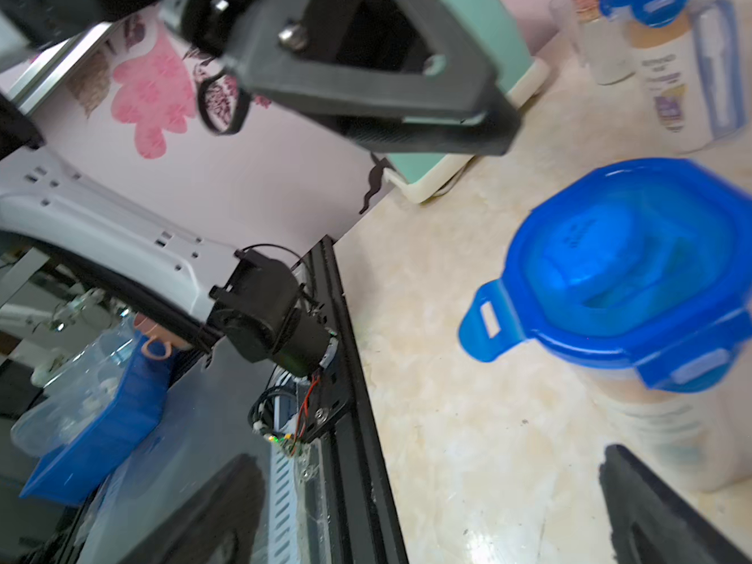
How far away along the pointing direction is the lid @ column 634, row 260 from the gripper fingertips in cm? Roughly is fine. Answer: 6 cm
Does reaching the lid @ column 634, row 260 mean moving the hand left or right? Answer: Right
Camera frame question: should the TCP go up or down to point at the lid @ column 634, row 260? Answer: Up
